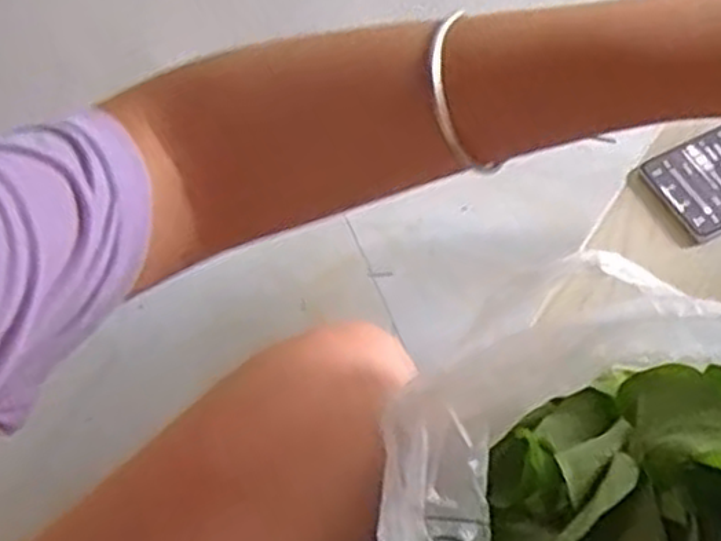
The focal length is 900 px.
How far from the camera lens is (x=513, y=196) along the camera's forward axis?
1.09 meters

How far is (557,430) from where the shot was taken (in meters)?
0.49

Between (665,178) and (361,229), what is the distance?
496 mm

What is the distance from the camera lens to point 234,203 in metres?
0.38

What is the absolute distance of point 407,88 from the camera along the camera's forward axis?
351mm

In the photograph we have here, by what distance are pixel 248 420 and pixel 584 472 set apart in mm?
183

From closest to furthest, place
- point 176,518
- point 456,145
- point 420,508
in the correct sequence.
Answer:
point 456,145 < point 420,508 < point 176,518

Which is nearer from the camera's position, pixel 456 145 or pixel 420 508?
pixel 456 145

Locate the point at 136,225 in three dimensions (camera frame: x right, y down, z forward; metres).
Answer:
(-0.083, -0.017, 0.337)

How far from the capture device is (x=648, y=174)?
631 mm

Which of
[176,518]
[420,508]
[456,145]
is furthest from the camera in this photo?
[176,518]

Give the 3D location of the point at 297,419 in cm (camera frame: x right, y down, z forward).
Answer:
(-3.4, 8.1, 50.4)

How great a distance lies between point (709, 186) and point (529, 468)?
10.80 inches

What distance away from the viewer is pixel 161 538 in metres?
0.51

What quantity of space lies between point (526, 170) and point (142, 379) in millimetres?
513

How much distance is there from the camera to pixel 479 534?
0.41 m

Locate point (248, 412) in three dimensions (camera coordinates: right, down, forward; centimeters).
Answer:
(-6.2, 7.8, 51.0)

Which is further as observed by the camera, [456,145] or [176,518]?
[176,518]

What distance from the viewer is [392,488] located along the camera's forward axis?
1.341 ft

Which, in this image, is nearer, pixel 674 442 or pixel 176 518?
pixel 674 442

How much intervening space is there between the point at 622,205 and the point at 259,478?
12.34 inches

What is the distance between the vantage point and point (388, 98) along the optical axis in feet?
1.16

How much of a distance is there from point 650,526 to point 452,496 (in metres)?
0.10
